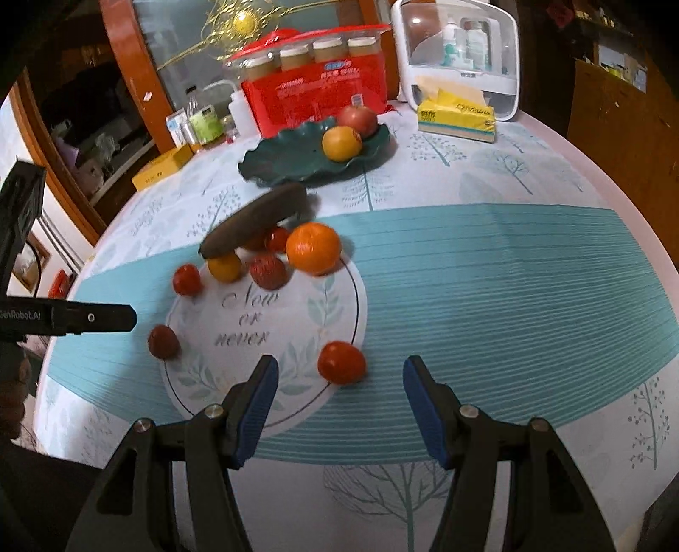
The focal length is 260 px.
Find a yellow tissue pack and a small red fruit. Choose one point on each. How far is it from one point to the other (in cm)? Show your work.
Yellow tissue pack: pixel (456, 119), depth ≈ 32.5 cm
Small red fruit: pixel (342, 362), depth ≈ 15.3 cm
Gap in the image plane ≈ 37.8 cm
Depth gap = 32.5 - 15.3 = 17.2 cm
Distance = sqrt(gap in the image plane^2 + depth gap^2) = sqrt(37.8^2 + 17.2^2) = 41.5 cm
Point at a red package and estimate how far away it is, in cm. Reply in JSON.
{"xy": [318, 98], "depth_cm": 41.0}
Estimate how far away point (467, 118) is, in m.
0.31
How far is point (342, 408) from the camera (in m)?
0.16
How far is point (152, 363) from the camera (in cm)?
20.1
